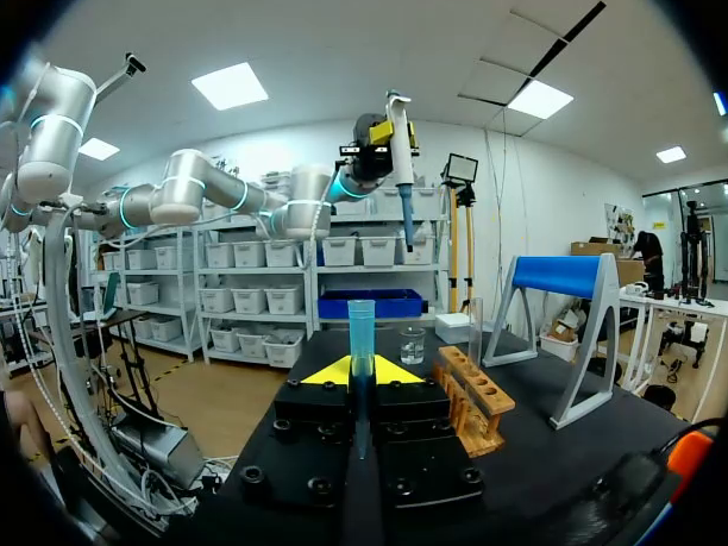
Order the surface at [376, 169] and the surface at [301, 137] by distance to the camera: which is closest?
surface at [376, 169]
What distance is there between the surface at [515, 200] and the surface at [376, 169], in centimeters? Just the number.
290
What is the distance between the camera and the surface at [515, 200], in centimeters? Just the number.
256
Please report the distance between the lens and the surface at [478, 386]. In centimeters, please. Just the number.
31
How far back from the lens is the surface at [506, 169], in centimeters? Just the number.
254
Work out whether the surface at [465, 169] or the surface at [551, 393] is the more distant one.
surface at [465, 169]
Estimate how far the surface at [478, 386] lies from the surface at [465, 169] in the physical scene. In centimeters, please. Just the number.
188
